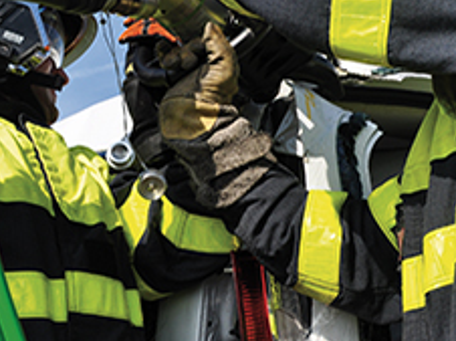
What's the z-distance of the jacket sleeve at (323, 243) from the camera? approximately 112.4 centimetres
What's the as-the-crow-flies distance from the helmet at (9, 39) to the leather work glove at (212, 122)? approximately 36.8 centimetres
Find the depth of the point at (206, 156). approximately 117.2 centimetres
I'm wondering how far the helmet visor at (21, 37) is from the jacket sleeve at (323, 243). approximately 55.7 centimetres
